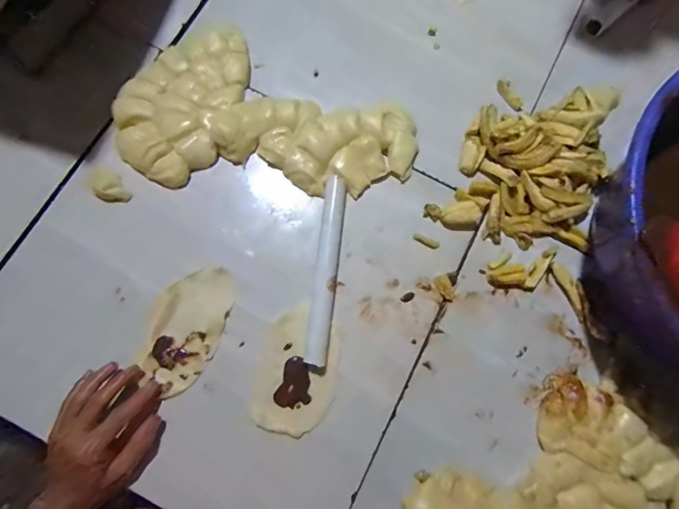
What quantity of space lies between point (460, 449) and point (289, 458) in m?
0.20

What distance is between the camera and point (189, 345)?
0.46 meters

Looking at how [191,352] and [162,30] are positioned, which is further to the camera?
[162,30]

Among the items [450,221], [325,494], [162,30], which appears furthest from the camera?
[162,30]

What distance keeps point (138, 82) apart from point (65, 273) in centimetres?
27.1

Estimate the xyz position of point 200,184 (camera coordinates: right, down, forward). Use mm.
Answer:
(-209, -106, 582)

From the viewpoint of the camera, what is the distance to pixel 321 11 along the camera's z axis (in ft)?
1.92

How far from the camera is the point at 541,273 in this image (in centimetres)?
48.7

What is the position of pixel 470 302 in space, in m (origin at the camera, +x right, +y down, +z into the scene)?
(0.166, 0.061, 0.487)

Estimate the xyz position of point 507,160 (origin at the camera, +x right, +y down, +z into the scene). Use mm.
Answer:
(218, -122, 504)

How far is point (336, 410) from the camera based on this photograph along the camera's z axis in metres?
0.45

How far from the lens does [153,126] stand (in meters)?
0.49

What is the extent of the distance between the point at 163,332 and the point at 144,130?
25.6cm

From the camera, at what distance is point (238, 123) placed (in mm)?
507

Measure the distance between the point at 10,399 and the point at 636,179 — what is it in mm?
796

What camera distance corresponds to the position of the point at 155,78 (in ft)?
1.65

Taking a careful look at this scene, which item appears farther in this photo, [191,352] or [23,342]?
[23,342]

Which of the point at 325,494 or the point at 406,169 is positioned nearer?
the point at 325,494

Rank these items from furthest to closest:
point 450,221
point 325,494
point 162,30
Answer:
point 162,30, point 450,221, point 325,494

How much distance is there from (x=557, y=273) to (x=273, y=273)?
35.9 centimetres

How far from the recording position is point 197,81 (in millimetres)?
514

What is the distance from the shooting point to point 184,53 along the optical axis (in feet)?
1.73

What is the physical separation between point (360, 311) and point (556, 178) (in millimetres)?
297
